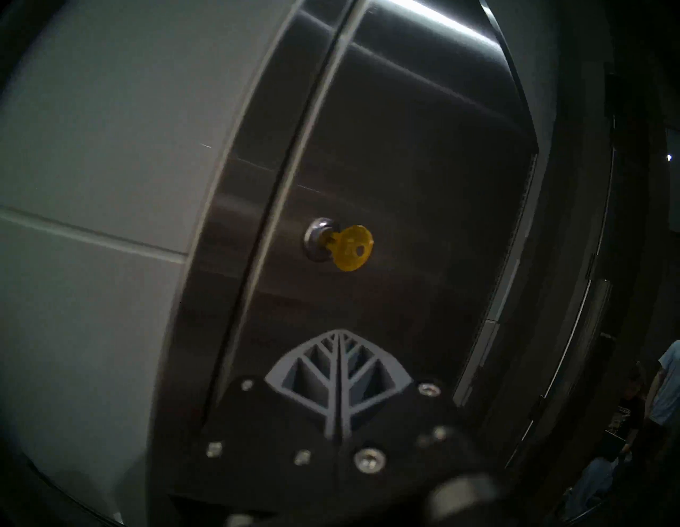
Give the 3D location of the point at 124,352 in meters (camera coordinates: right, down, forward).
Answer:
(-0.086, 0.035, 0.091)

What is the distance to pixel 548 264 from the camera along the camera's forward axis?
40.54 inches

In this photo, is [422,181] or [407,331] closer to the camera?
[422,181]

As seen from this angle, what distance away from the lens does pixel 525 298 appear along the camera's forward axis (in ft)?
3.458

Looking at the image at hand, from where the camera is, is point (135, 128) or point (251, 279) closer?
point (135, 128)

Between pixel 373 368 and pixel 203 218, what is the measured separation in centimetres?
8.7

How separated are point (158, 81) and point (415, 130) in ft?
0.466

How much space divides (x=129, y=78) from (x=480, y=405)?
4.647ft

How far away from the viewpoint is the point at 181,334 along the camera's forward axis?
0.101 metres

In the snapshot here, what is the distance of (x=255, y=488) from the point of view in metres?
0.045

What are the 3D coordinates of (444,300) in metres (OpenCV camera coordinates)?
(0.107, 0.036, 0.257)

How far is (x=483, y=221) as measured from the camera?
272 millimetres

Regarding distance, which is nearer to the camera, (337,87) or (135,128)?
(135,128)

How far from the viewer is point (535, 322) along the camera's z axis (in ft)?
3.301

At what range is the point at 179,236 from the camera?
9.5 cm

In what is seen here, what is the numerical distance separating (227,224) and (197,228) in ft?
0.038

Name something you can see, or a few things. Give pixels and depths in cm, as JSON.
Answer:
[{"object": "key", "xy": [350, 248], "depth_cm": 11.2}]

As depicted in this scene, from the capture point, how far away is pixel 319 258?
0.135m
